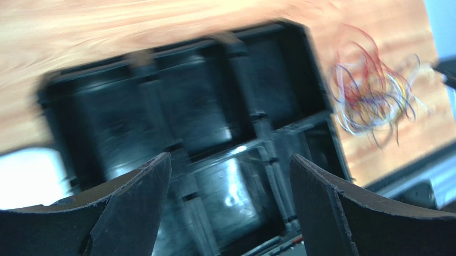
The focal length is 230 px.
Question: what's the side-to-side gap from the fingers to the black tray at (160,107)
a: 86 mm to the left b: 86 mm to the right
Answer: a

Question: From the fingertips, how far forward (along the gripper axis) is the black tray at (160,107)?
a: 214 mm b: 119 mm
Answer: b

